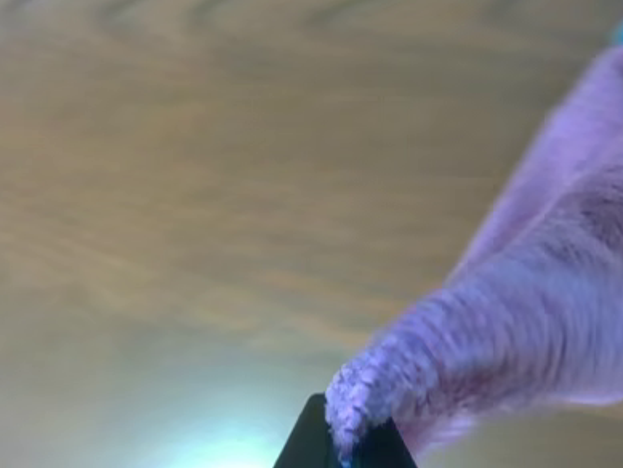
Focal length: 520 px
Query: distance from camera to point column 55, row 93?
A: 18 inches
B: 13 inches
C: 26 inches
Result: A
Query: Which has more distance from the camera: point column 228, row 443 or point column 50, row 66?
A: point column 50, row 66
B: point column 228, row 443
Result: A
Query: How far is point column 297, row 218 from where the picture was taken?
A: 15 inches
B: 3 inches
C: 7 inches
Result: A
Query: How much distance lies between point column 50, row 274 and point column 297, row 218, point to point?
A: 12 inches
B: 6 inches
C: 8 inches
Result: C
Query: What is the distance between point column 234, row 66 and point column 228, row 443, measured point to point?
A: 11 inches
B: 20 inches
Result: A
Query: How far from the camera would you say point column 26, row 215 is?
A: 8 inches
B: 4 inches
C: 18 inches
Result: C
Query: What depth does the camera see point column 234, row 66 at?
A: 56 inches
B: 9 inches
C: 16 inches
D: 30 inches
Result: C
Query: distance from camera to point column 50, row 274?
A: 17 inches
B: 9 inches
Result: A
